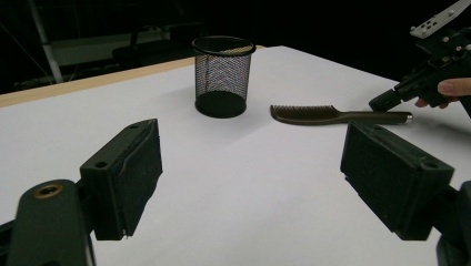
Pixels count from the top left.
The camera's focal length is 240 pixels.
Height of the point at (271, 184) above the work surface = 0.0 centimeters
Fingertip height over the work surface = 12.2 centimeters
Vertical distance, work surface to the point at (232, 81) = 5.9 centimeters
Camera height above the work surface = 19.0 centimeters
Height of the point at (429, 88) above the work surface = 7.1 centimeters
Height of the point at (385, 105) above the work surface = 3.0 centimeters
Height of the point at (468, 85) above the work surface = 9.0 centimeters
